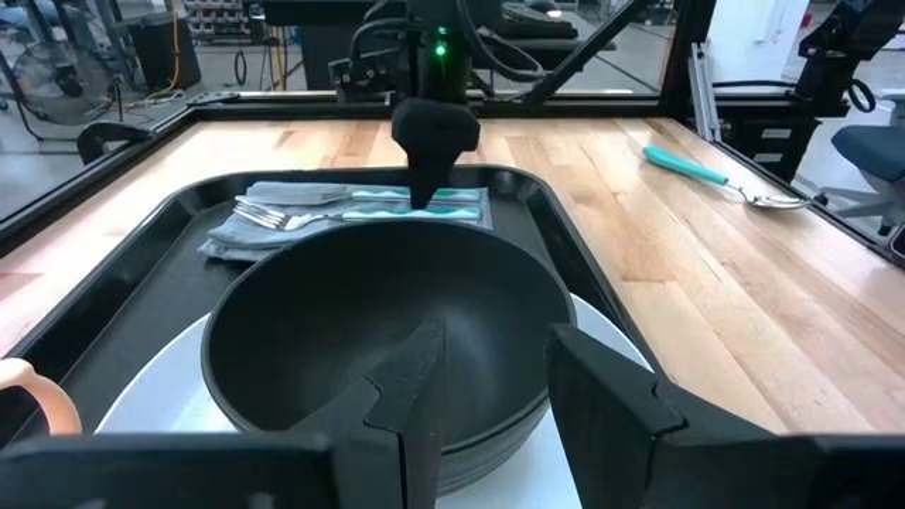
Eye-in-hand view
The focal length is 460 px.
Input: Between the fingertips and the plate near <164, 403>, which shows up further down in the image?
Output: the plate near <164, 403>
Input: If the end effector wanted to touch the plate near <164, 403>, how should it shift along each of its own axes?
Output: left: 15.2 cm, down: 8.6 cm, forward: 8.6 cm
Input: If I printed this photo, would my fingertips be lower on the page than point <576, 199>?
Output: yes
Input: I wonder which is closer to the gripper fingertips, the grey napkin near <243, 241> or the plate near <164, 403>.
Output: the plate
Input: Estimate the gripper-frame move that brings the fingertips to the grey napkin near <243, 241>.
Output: left: 17.9 cm, down: 5.5 cm, forward: 24.7 cm
